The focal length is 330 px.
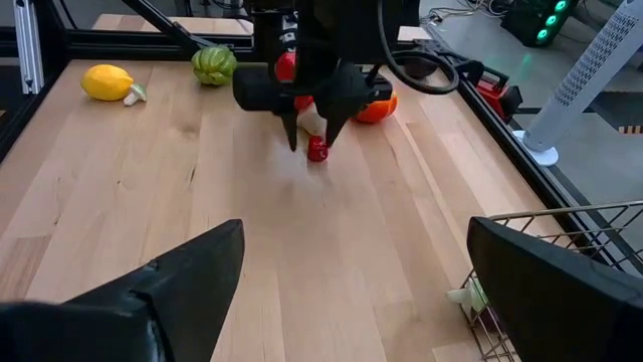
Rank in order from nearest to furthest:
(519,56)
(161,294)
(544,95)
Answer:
(161,294) → (544,95) → (519,56)

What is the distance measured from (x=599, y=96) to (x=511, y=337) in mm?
3293

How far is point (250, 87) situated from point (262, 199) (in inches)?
5.48

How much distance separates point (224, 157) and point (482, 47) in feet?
10.691

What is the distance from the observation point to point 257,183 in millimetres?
429

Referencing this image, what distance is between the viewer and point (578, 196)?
1.724m

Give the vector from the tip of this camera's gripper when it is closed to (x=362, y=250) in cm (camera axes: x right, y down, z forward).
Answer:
(3.6, 6.2, 27.0)

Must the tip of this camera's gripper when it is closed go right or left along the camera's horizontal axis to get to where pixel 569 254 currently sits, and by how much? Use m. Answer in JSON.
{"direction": "right", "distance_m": 0.047}

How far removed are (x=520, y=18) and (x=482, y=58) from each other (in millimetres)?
866

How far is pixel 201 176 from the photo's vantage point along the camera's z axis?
1.397 ft

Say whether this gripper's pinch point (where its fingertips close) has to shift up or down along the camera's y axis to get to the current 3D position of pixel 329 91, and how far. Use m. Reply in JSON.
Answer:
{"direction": "up", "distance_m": 0.111}

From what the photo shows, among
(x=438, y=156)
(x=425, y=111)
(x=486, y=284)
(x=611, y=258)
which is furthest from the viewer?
(x=425, y=111)

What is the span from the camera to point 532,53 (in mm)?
3049

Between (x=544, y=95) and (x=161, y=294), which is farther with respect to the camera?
(x=544, y=95)

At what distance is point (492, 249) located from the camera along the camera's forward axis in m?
0.092

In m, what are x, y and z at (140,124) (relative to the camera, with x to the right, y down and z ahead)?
(-0.267, -0.084, 0.478)

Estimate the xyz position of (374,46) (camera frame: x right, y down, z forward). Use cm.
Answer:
(4.3, -11.1, 27.0)

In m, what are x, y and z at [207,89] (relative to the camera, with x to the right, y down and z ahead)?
(-0.194, -0.155, 0.553)

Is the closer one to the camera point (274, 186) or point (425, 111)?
point (274, 186)

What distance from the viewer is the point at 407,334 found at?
32.2 cm

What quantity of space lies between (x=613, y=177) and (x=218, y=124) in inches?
90.19

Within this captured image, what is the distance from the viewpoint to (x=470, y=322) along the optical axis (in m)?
0.332

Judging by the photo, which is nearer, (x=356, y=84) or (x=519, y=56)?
(x=356, y=84)

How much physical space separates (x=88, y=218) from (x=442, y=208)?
429 mm

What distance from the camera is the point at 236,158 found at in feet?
1.489

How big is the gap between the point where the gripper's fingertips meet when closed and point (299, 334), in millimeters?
240

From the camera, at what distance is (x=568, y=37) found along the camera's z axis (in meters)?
3.366
